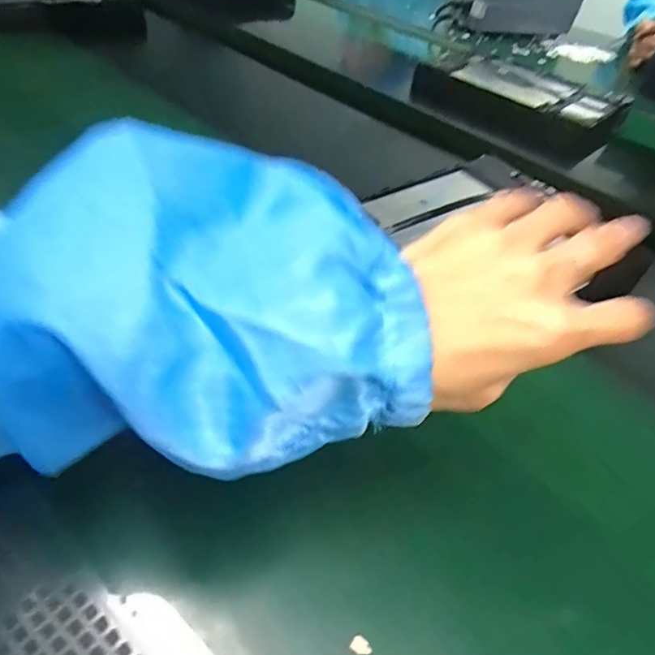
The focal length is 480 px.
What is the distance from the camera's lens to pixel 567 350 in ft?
0.53

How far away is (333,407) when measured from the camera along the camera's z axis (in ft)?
0.51

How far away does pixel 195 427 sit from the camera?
0.467ft

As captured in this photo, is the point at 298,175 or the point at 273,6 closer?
the point at 298,175

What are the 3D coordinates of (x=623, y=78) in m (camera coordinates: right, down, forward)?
(0.501, -0.422, 0.828)

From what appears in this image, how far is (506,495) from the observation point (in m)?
0.82

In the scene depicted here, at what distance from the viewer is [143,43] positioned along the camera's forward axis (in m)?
0.81

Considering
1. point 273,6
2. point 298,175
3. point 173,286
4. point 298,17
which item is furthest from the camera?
point 298,17

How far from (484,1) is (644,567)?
960mm

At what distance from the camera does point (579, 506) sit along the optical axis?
80.1 cm

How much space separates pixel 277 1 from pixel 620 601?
1.21 meters

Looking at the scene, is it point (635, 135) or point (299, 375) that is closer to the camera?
point (299, 375)

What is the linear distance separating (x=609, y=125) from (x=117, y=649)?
0.70 m

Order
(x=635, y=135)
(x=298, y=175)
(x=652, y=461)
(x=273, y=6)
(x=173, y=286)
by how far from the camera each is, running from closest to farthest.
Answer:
1. (x=173, y=286)
2. (x=298, y=175)
3. (x=635, y=135)
4. (x=652, y=461)
5. (x=273, y=6)

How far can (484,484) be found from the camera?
831mm

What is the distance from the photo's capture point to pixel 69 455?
176 mm

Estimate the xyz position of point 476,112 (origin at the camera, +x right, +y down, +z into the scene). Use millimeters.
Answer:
(190, -276, 623)

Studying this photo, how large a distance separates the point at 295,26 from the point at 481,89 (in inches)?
25.89

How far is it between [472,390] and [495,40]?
0.90 metres

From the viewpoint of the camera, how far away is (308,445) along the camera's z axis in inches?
6.70

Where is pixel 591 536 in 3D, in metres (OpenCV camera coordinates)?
(0.418, 0.333, 0.782)

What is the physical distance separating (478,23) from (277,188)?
932mm

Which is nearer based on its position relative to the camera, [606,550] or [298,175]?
[298,175]
